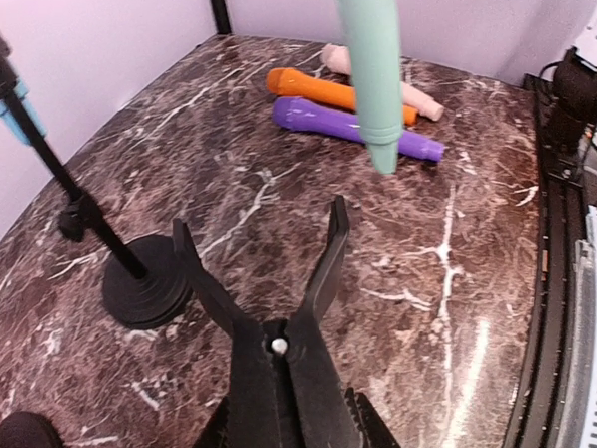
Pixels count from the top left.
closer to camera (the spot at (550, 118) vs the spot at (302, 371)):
the spot at (302, 371)
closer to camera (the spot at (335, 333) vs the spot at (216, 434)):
the spot at (216, 434)
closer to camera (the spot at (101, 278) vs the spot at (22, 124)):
the spot at (22, 124)
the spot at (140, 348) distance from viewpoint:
0.305 meters
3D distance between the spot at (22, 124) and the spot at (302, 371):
0.227 meters
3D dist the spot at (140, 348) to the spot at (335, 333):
0.193 meters
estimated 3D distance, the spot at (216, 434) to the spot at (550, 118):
0.556 meters
